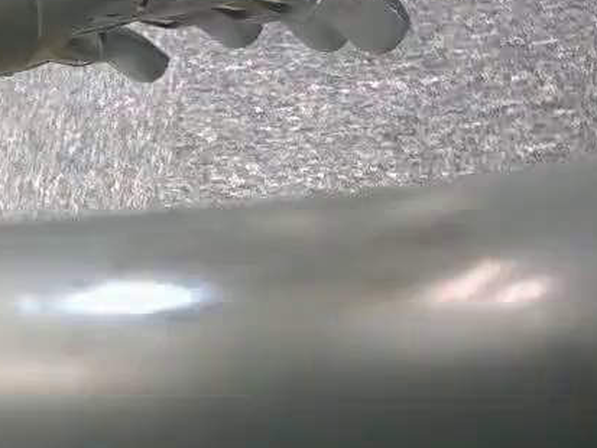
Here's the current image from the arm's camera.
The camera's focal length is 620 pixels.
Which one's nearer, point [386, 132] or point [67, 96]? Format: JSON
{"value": "point [386, 132]"}
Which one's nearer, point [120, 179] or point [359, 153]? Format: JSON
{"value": "point [359, 153]"}
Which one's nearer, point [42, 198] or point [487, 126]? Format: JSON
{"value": "point [487, 126]"}
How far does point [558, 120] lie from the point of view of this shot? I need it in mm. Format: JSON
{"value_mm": 398}
